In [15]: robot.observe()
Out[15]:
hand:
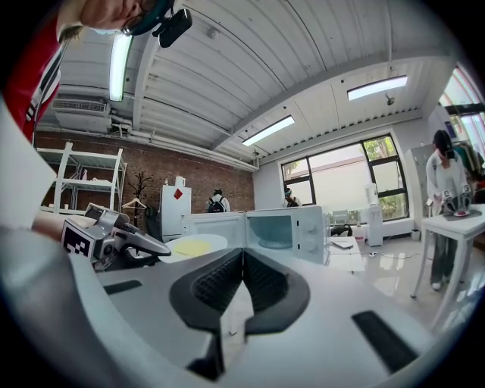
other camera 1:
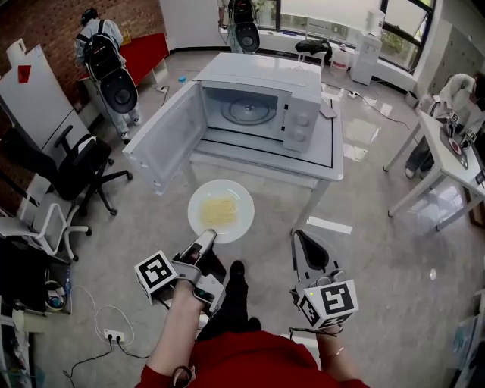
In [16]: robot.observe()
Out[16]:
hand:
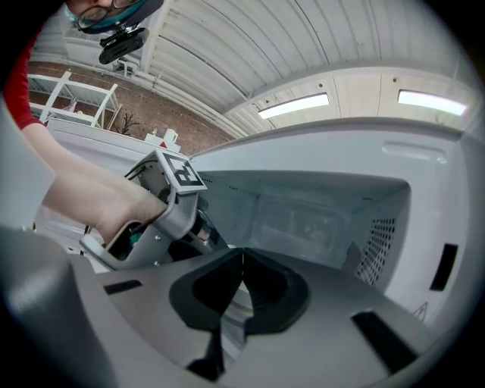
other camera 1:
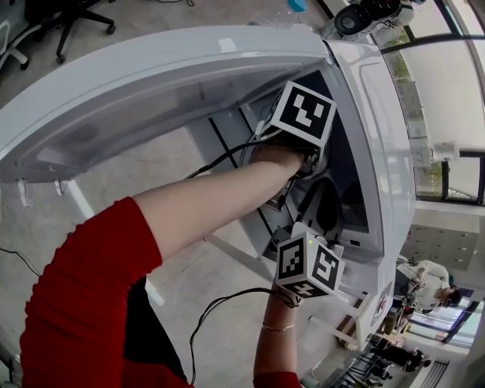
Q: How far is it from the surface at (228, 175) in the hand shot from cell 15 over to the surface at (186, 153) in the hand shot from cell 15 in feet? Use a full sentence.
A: Measured in 3D, the distance from the surface at (228, 175) in the hand shot from cell 15 to the surface at (186, 153) in the hand shot from cell 15 is 4.3 feet.
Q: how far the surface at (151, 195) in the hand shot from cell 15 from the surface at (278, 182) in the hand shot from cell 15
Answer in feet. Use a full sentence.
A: The real-world distance between the surface at (151, 195) in the hand shot from cell 15 and the surface at (278, 182) in the hand shot from cell 15 is approximately 10.4 feet.
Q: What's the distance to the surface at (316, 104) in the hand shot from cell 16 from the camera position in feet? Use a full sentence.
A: The surface at (316, 104) in the hand shot from cell 16 lies at roughly 3.7 feet from the camera.
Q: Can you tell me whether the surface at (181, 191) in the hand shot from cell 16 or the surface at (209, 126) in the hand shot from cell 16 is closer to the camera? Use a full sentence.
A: From the camera's viewpoint, the closer of the surface at (181, 191) in the hand shot from cell 16 and the surface at (209, 126) in the hand shot from cell 16 is the surface at (181, 191) in the hand shot from cell 16.
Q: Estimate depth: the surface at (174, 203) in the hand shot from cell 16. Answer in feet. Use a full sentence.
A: The depth of the surface at (174, 203) in the hand shot from cell 16 is 0.3 feet.
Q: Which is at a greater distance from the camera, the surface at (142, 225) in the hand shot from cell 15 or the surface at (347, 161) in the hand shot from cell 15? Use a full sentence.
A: When the surface at (142, 225) in the hand shot from cell 15 and the surface at (347, 161) in the hand shot from cell 15 are compared by camera distance, the farther is the surface at (347, 161) in the hand shot from cell 15.
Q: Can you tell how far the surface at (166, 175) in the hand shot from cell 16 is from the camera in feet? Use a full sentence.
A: Seen from the camera, the surface at (166, 175) in the hand shot from cell 16 lies at a depth of 0.3 feet.
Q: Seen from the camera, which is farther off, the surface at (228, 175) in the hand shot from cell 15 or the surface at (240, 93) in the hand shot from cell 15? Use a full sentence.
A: Ranking the surface at (228, 175) in the hand shot from cell 15 and the surface at (240, 93) in the hand shot from cell 15 by depth, the farther comes out as the surface at (228, 175) in the hand shot from cell 15.
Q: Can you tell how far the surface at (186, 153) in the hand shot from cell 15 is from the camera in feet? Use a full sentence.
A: Relative to the camera, the surface at (186, 153) in the hand shot from cell 15 sits at a depth of 8.2 feet.
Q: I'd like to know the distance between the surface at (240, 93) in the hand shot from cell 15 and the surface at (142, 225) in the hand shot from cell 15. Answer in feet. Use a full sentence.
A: Going straight from the surface at (240, 93) in the hand shot from cell 15 to the surface at (142, 225) in the hand shot from cell 15 covers 9.2 feet.
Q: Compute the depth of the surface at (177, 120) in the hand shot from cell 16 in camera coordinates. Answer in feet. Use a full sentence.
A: The surface at (177, 120) in the hand shot from cell 16 has a depth from the camera of 5.9 feet.
